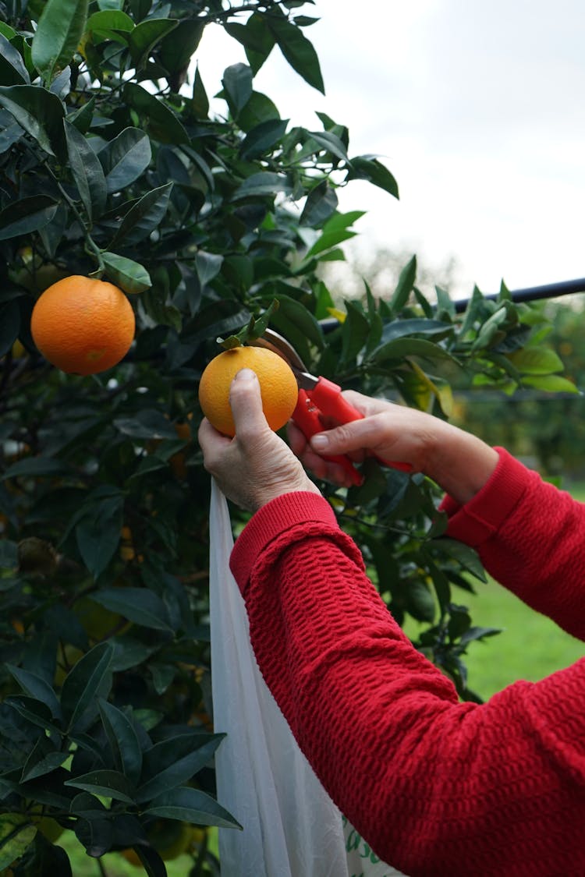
How broad is the orange fruit near <83, 324>?
a: 0.08 metres
b: 0.11 metres
a
Work out whether the red shear handle near <343, 412> or the orange fruit near <83, 324> is the more distant one.
a: the red shear handle
b: the orange fruit
a
Width of the pruning shears near <317, 401> please.
a: 0.02 metres
b: 0.05 metres
b
Quick check: how far is the red shear handle near <343, 412> from the orange fruit near <83, 324>?
a: 0.27 metres
b: 0.16 metres
c: 0.44 metres
d: 0.10 metres
a
Let me know whether the red shear handle near <343, 412> exceeds 0.04 metres in width.
a: Yes
b: No
b
